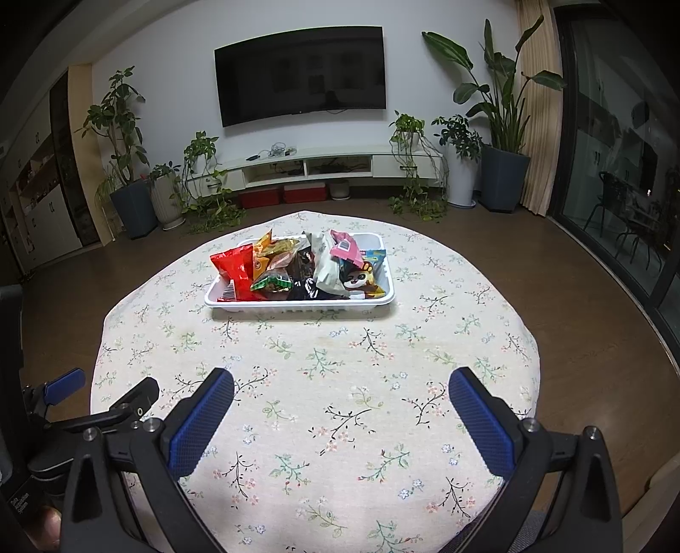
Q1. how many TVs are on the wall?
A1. Just one.

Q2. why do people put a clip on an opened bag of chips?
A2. It keeps air and moisture out so the chips stay crisp.

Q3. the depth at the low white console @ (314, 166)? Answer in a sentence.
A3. The low white console @ (314, 166) appears at a camera distance of 194.4 centimetres.

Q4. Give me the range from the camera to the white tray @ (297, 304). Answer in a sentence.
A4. From where the picture was taken, the white tray @ (297, 304) is about 33.4 centimetres away.

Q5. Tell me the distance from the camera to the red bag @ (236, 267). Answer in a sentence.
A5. In this image, the depth of the red bag @ (236, 267) is roughly 38.1 centimetres.

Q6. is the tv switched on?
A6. No, the screen is dark.

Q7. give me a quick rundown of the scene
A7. A living room with a round table covered in a floral cloth, holding a basket of colorful packets. Behind it there's a wall-mounted TV over a low cabinet, with leafy plants on both sides. Black gripper jaws with blue pads show in the foreground.

